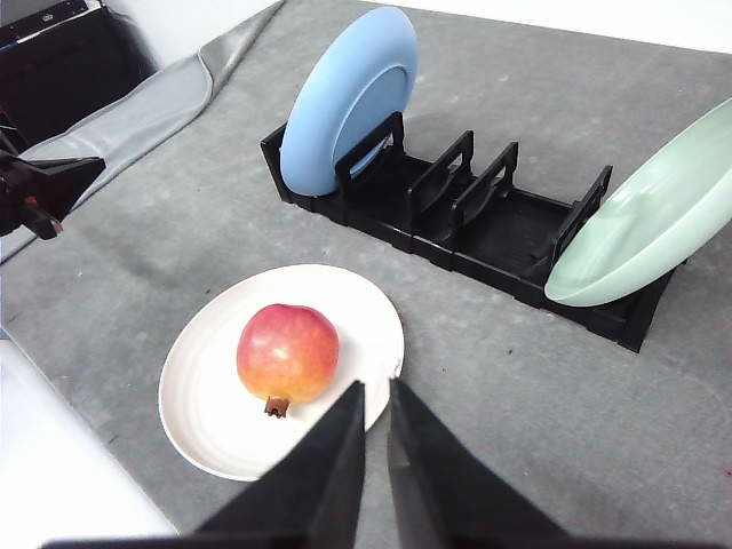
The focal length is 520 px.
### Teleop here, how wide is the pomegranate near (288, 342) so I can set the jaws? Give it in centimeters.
Just about 7.8 centimeters.

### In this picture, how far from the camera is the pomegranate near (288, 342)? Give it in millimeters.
373 millimeters, roughly.

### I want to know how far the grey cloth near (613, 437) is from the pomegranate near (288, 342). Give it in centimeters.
approx 23.5 centimeters

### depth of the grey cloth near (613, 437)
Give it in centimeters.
About 35.7 centimeters.

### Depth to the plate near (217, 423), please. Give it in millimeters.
About 412 millimeters from the camera.

